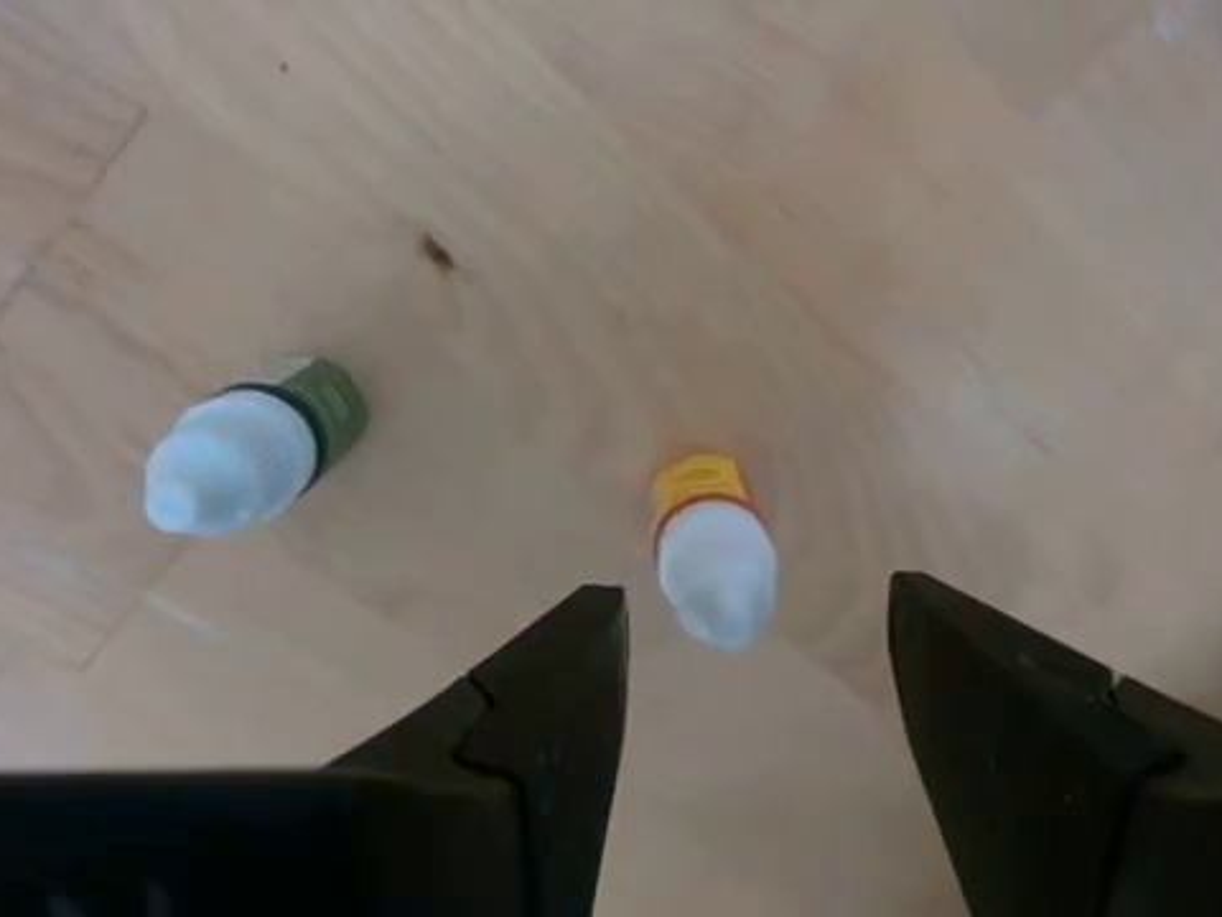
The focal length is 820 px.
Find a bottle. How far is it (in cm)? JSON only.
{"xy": [250, 447], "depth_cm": 10.6}
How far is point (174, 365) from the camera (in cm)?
13.5
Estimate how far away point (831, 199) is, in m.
0.135
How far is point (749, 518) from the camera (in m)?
0.121
